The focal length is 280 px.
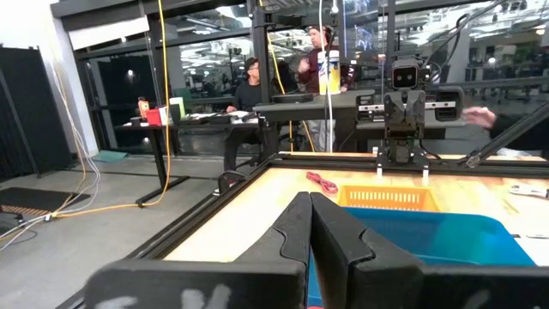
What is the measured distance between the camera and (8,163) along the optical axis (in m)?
3.580

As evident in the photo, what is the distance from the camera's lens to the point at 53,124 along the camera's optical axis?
388.8cm

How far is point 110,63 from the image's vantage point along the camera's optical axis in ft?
12.791

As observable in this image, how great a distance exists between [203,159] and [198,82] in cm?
114.4

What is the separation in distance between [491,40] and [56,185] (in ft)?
17.712

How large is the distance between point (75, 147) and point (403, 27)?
471.0 centimetres

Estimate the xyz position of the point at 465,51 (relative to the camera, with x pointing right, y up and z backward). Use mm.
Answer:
(2019, 1136, -2946)

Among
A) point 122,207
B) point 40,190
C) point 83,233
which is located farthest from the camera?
point 40,190

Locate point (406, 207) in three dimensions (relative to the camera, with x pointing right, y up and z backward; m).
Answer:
(0.228, -0.087, -0.488)

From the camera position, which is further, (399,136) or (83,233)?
(83,233)

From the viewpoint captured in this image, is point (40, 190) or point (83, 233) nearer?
point (83, 233)

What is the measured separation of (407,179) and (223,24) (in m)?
3.579

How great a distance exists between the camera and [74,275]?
1.807 metres

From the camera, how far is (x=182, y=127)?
2416 millimetres

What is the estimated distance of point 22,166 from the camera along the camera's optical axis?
3.679 meters

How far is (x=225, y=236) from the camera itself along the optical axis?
0.483 metres

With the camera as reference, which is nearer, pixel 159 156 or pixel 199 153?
pixel 159 156

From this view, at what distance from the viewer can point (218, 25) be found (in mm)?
3610

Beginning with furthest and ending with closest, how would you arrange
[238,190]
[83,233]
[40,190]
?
[40,190] → [83,233] → [238,190]

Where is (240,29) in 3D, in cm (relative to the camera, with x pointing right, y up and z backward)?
(-46.8, 164.7, -355.2)

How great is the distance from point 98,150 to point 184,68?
1.921 metres

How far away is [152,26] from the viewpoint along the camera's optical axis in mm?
3633

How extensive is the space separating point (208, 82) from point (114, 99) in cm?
146.9
